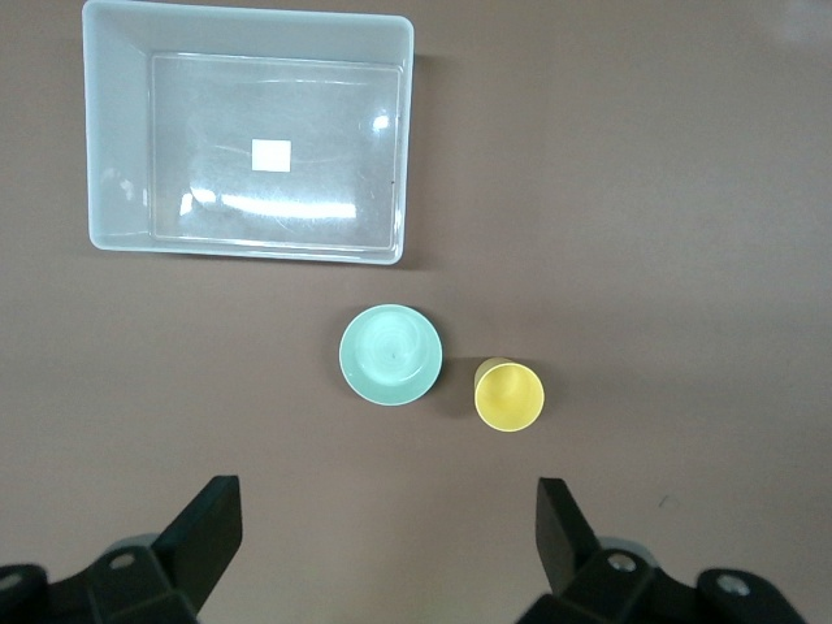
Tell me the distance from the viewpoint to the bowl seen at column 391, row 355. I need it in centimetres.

63.0 centimetres.

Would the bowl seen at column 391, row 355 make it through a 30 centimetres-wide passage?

Yes.

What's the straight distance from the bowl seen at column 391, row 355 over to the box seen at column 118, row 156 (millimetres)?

376 millimetres.

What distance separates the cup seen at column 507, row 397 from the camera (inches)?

23.5 inches.

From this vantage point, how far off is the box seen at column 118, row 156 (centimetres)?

54.0 centimetres.

